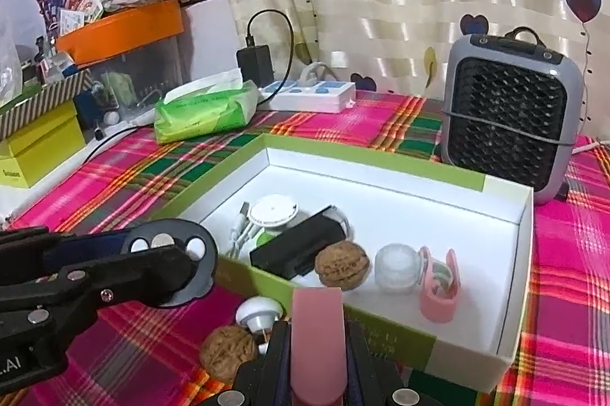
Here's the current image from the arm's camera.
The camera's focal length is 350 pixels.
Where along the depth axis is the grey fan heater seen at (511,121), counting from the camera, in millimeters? Approximately 225 mm.
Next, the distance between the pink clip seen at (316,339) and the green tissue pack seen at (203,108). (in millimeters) Estimated: 396 mm.
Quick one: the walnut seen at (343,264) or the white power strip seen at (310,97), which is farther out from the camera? The white power strip sits farther back.
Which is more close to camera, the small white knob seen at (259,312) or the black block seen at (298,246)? The small white knob is closer to the camera.
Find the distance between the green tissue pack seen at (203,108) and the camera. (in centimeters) The depth is 41.0 cm.
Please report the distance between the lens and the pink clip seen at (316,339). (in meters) I'd estimate 0.107 m.
